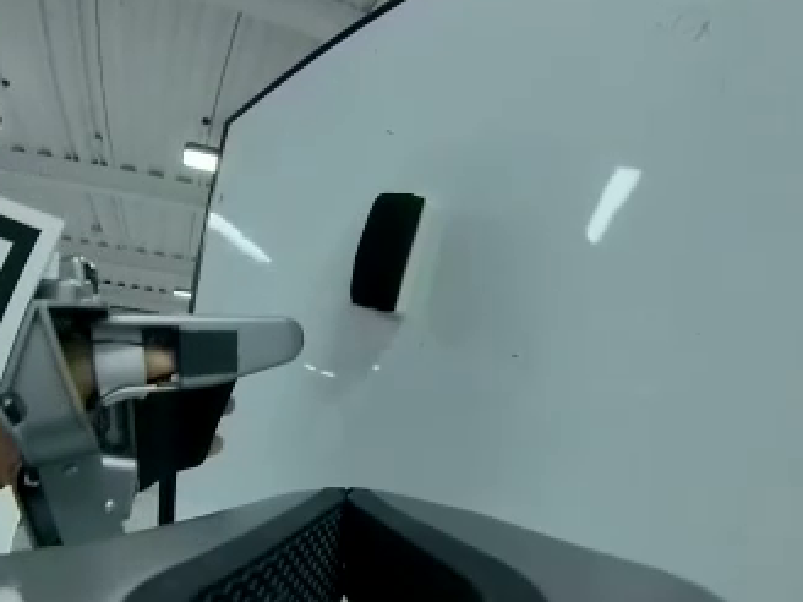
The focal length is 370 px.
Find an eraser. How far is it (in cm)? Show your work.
Pixel: (385, 253)
Endpoints: (381, 312), (411, 194)
Size in pixels = √((411 − 381)² + (312 − 194)²) = 122 px
True size ≈ 11.0 cm
Depth = focal length × true size / size in pixels = 370 × 11.0 / 122 = 33.4 cm
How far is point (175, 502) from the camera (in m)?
0.513
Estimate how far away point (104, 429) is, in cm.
14.8
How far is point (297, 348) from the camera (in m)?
0.171
